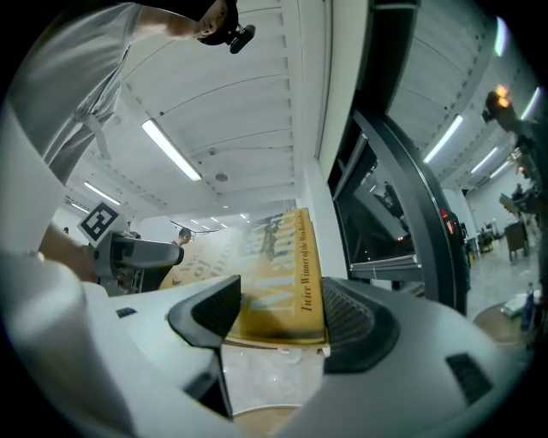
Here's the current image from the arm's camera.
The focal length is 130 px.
The camera is separated from pixel (381, 135) by 0.54 m.
Of the pair pixel (209, 127) and pixel (351, 265), the one farther out is pixel (209, 127).
Weighing pixel (328, 190) against pixel (207, 185) for camera distance, the nearer is pixel (328, 190).
Taking depth into account, pixel (381, 135) and pixel (339, 225) are 0.95 m apart.
Going straight from pixel (209, 127) to pixel (265, 126) covers 0.73 m.
Pixel (328, 190) and pixel (351, 265) are 0.89 m apart.
The range from the camera to pixel (265, 126) is 1.47 m.
